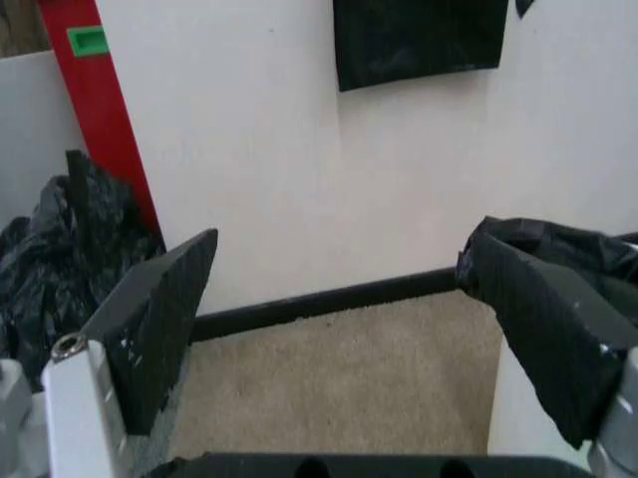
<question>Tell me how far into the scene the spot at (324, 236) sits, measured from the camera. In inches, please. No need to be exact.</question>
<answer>29 in.</answer>
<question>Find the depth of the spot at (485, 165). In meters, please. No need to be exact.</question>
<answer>0.71 m.</answer>
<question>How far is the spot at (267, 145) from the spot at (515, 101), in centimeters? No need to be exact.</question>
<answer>51 cm.</answer>
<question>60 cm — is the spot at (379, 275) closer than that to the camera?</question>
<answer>No.</answer>
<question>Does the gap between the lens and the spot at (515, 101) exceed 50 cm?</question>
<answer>Yes.</answer>
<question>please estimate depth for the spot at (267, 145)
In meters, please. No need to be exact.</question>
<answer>0.64 m.</answer>
